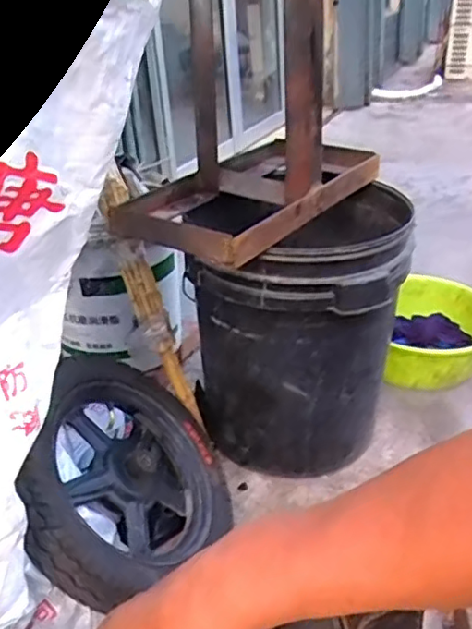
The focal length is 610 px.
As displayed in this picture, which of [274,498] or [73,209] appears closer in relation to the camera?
[73,209]

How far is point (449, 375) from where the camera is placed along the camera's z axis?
3.950 ft

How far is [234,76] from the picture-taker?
8.831ft

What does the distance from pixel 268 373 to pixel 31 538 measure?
0.396 metres

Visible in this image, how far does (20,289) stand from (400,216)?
0.704 m

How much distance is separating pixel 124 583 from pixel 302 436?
0.379 meters

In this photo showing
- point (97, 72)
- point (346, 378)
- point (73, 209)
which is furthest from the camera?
point (346, 378)

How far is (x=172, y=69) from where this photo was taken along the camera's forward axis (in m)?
2.052

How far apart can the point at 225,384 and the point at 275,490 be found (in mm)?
201

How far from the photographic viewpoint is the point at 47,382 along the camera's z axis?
531 mm

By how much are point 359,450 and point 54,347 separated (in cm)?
63.6

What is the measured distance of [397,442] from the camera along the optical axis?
42.80 inches

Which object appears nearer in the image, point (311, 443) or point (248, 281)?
point (248, 281)

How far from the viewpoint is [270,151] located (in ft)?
3.629

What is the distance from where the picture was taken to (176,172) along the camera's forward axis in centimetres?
224.5

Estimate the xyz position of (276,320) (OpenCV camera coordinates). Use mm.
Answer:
(57, 8, 851)

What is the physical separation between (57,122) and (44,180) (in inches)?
1.54

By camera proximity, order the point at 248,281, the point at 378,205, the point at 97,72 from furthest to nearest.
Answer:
1. the point at 378,205
2. the point at 248,281
3. the point at 97,72

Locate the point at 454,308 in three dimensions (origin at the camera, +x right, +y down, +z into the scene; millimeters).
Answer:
(507, -13, 1410)

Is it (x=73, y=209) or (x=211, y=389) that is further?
(x=211, y=389)

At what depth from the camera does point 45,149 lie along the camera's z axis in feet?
1.346

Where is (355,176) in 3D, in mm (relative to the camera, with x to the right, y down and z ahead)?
(183, -211, 940)

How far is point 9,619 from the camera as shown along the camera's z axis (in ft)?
2.009
